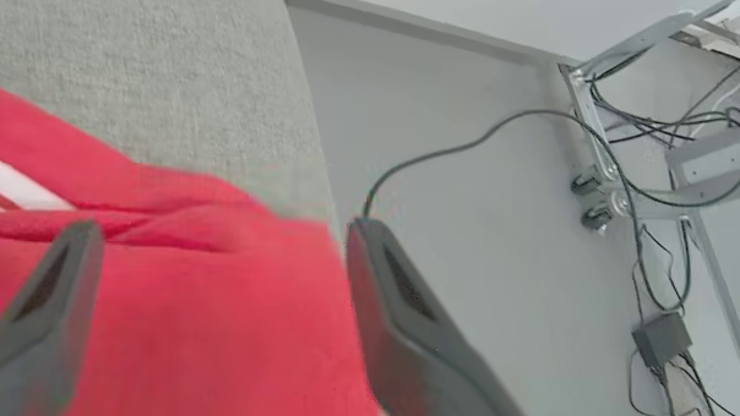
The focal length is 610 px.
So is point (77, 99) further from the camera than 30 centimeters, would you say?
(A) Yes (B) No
(B)

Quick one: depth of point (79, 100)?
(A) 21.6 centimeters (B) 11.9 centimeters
(A)

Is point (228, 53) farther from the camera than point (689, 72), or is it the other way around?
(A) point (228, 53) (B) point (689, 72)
(B)

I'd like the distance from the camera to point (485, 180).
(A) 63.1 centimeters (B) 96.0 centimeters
(B)

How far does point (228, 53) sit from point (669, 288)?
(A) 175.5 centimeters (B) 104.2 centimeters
(B)

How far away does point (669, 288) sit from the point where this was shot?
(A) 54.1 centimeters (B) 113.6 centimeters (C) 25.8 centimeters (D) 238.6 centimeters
(B)

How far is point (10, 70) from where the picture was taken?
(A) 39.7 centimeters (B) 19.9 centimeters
(B)

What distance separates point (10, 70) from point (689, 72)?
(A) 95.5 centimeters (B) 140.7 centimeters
(B)

